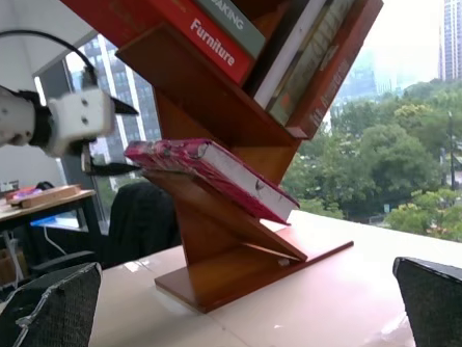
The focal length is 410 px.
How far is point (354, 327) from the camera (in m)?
0.42
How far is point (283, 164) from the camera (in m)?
0.56
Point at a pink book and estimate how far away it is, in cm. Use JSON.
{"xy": [211, 175], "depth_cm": 45.7}
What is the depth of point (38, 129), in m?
0.44
